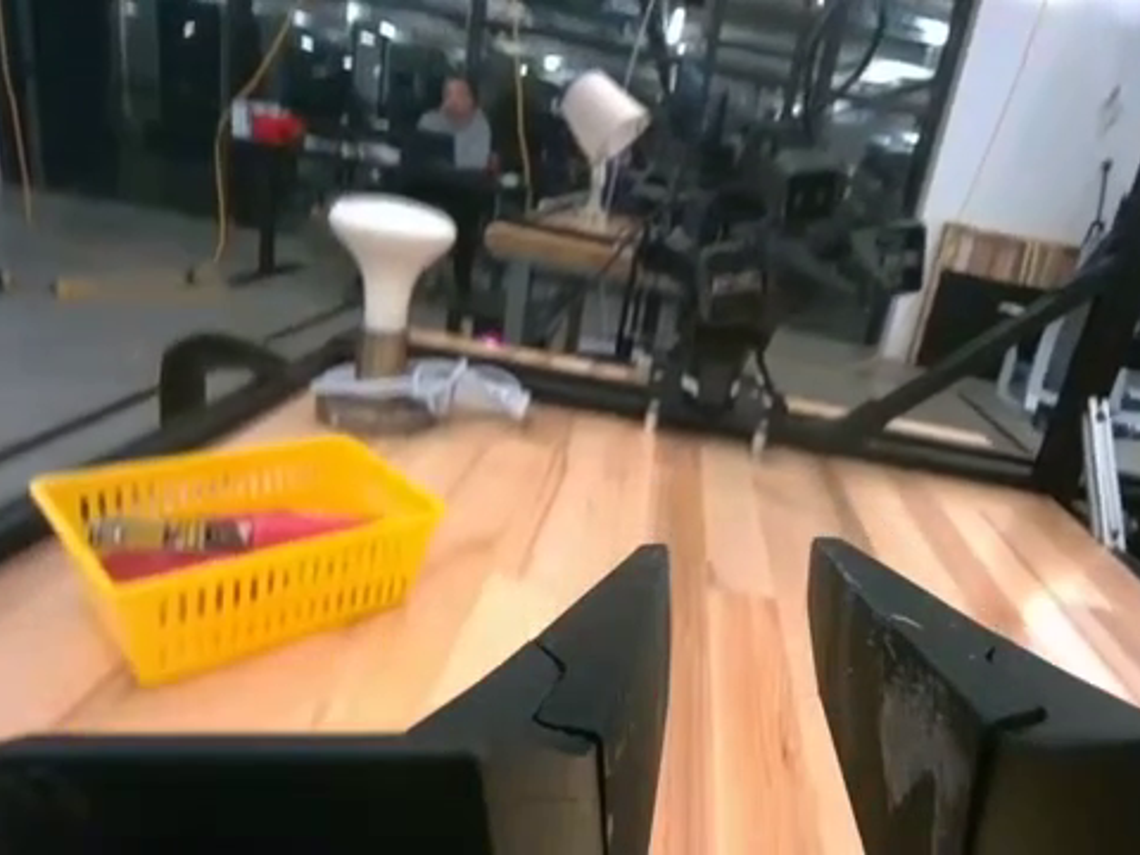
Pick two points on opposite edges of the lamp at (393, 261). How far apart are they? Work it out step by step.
Actual size: about 14.3 cm
Opposite edges: (393, 198), (393, 376)
Size in pixels = 376 - 198 = 178 px
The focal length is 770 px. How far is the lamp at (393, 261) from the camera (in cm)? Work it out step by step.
Distance = focal length * actual size / size in pixels = 770 * 14.3 / 178 = 61.9 cm
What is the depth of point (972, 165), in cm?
410.2
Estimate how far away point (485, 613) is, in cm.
42.1
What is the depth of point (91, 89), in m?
4.168
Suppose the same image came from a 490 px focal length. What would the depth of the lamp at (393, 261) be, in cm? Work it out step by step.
Distance = focal length * actual size / size in pixels = 490 * 14.3 / 178 = 39.4 cm
